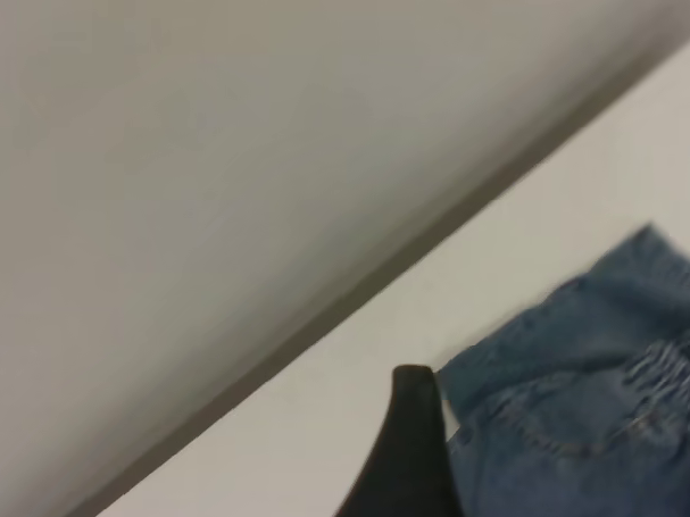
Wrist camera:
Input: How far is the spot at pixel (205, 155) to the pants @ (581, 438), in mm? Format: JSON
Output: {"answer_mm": 342}
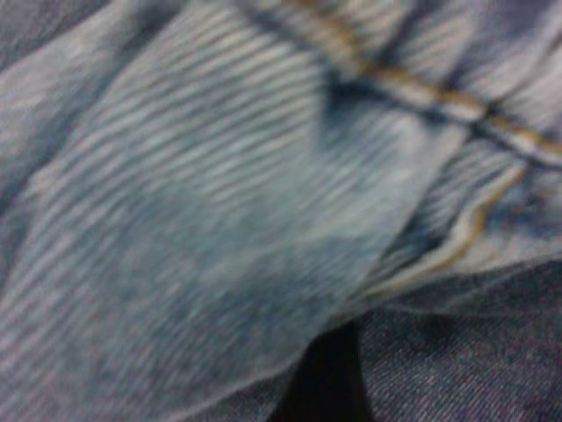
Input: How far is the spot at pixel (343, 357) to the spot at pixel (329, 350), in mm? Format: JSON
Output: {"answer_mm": 3}
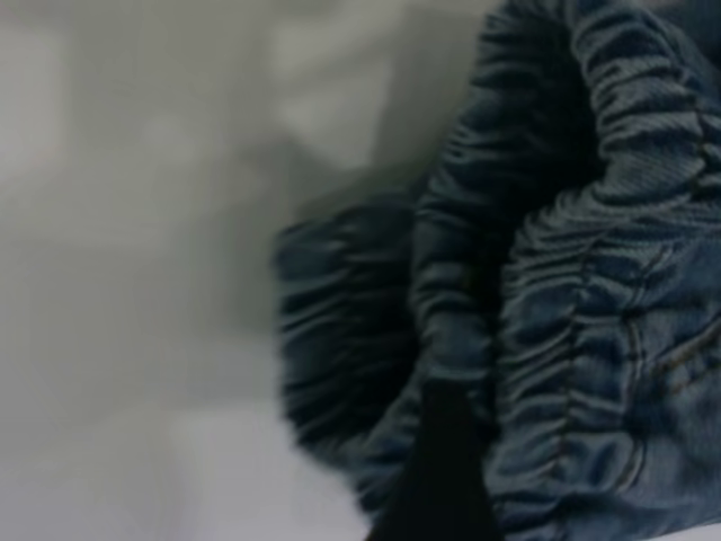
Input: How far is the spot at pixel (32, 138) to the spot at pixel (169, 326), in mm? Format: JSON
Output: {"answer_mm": 53}
